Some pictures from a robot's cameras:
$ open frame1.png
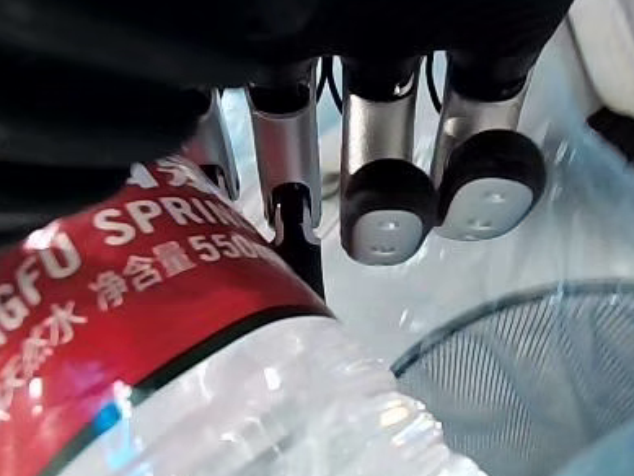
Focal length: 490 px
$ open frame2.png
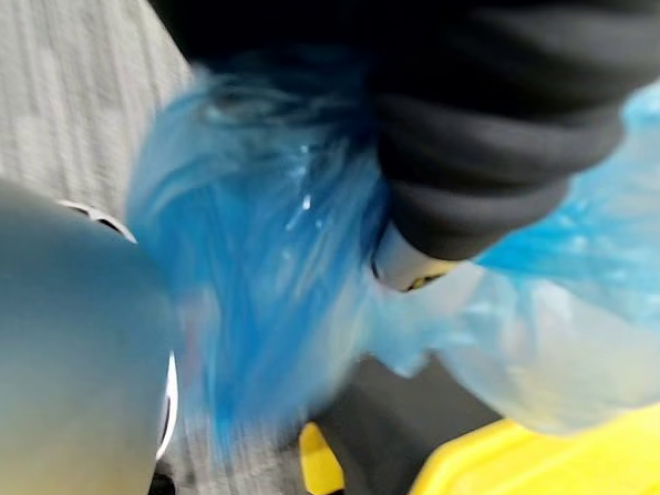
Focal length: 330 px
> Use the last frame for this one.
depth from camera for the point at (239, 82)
approximately 0.075 m
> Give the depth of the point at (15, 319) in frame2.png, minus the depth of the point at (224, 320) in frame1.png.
0.023 m
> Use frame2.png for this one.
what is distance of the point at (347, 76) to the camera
approximately 0.068 m
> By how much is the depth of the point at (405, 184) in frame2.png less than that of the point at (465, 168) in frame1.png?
0.036 m
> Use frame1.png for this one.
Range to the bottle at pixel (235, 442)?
approximately 0.067 m
